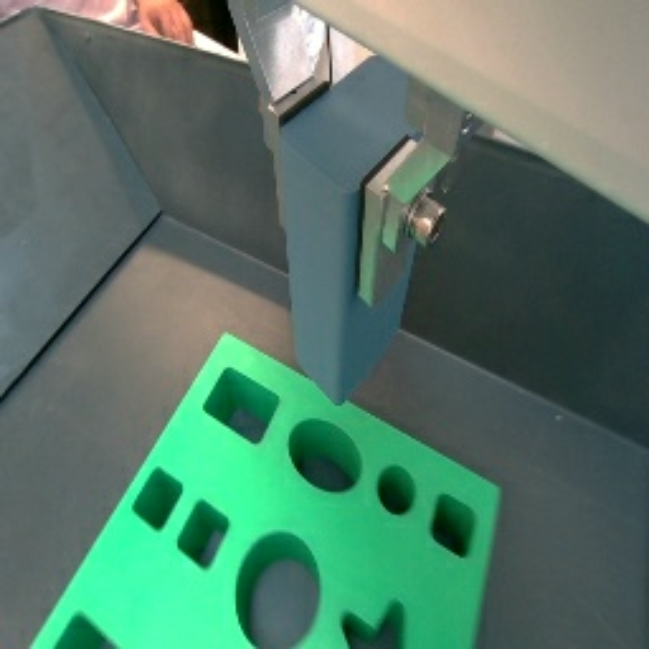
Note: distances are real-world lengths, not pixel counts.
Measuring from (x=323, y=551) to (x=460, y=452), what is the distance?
0.473 ft

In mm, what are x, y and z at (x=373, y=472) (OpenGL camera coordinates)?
(39, -77, -273)

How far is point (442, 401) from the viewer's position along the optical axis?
354 mm

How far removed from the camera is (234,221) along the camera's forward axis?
17.11 inches

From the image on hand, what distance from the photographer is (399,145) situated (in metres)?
0.120

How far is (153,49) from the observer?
0.391 metres

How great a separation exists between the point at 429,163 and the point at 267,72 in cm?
5.3

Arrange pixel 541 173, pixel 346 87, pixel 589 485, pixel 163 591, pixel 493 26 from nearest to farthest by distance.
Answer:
pixel 493 26 → pixel 346 87 → pixel 163 591 → pixel 541 173 → pixel 589 485

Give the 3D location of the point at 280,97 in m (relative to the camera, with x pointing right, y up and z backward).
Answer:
(-0.012, 0.055, -0.127)

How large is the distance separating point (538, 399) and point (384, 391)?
0.138 m

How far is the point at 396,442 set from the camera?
28.3 cm

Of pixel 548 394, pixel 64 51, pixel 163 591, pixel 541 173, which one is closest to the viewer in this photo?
pixel 163 591

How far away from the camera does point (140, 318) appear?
406 mm

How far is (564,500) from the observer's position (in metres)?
0.309

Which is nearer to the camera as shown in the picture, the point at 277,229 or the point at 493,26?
the point at 493,26

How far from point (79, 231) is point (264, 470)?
0.985 feet

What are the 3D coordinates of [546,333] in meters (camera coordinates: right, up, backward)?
(0.190, -0.006, -0.326)

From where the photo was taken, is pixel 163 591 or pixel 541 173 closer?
pixel 163 591

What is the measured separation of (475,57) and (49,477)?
38.3 centimetres

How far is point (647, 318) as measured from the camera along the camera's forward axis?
285 mm

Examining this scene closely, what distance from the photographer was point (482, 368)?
0.368m

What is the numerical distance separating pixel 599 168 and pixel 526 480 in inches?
11.96

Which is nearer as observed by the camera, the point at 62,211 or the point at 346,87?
the point at 346,87
